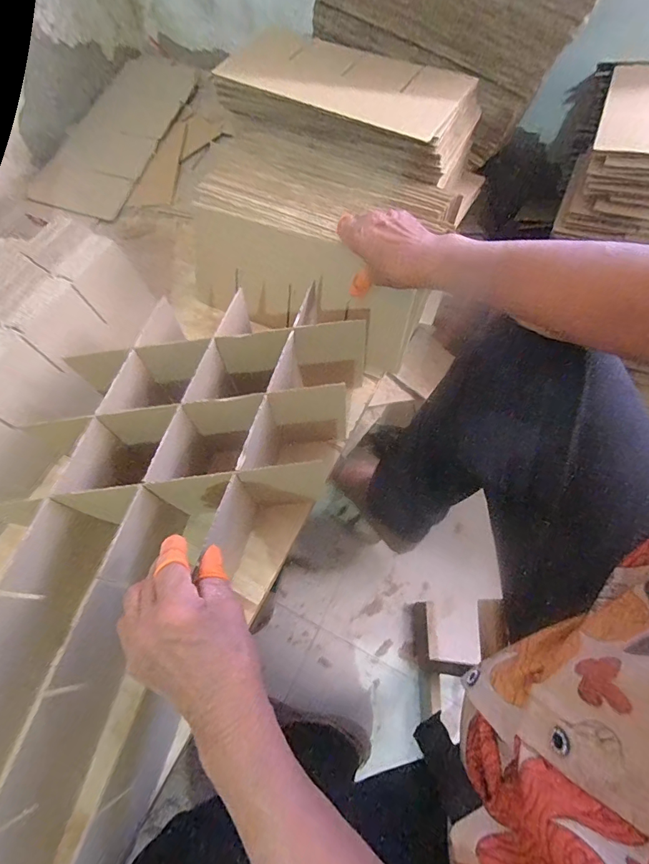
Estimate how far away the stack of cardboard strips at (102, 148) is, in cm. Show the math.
Endpoints: (162, 56), (67, 211)
Actual size ~ 32.9 cm
Size in the image = sqrt((162 - 67)**2 + (211 - 56)**2) = 182 px
Focal length ~ 420 px
Distance from the camera = focal length * actual size / size in the image = 420 * 32.9 / 182 = 75.9 cm
